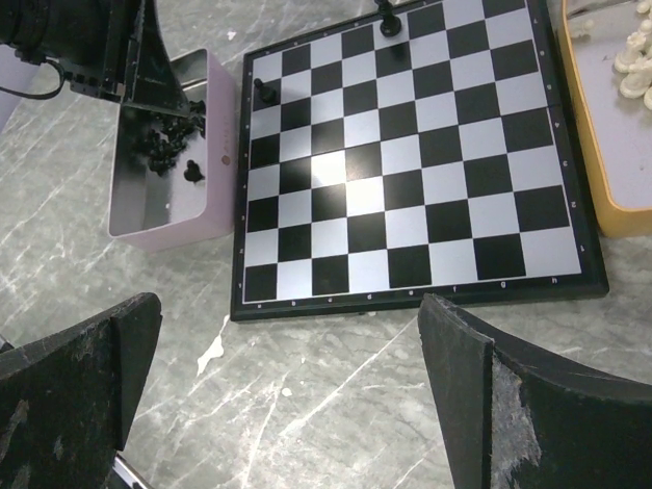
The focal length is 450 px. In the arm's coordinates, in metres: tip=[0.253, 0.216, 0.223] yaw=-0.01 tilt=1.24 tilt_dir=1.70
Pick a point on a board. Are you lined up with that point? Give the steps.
Board: pixel (412, 197)
Spot straight below the gripper: (410, 363)
Gap right in the picture ≈ 0.014 m
Gap up in the picture ≈ 0.125 m
Picture right, in the arm's axes = (cos(yaw), sin(yaw)) = (cos(-0.01), sin(-0.01)) = (1.000, -0.010)
Picture up, in the arm's axes = (-sin(yaw), cos(yaw)) = (0.010, 1.000)
Move = gap right × picture right + gap up × picture up = 0.014 × (1.000, -0.010) + 0.125 × (0.010, 1.000) = (0.015, 0.125) m
New position = tip + move = (0.253, 0.216) + (0.015, 0.125) = (0.268, 0.341) m
Length of the move = √(0.015² + 0.125²) = 0.126 m
Lined up (within 0.02 m)? 0.126 ≥ 0.02, so no
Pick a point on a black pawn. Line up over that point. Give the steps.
Black pawn: pixel (268, 94)
Spot straight below the gripper: (410, 363)
Gap right in the picture ≈ -0.114 m
Gap up in the picture ≈ 0.257 m
Picture right, in the arm's axes = (cos(yaw), sin(yaw)) = (cos(-0.01), sin(-0.01)) = (1.000, -0.010)
Picture up, in the arm's axes = (-sin(yaw), cos(yaw)) = (0.010, 1.000)
Move = gap right × picture right + gap up × picture up = -0.114 × (1.000, -0.010) + 0.257 × (0.010, 1.000) = (-0.111, 0.258) m
New position = tip + move = (0.253, 0.216) + (-0.111, 0.258) = (0.142, 0.474) m
Length of the move = √((-0.111)² + 0.258²) = 0.281 m
Lined up to begin with (within 0.02 m)? 0.281 ≥ 0.02, so no
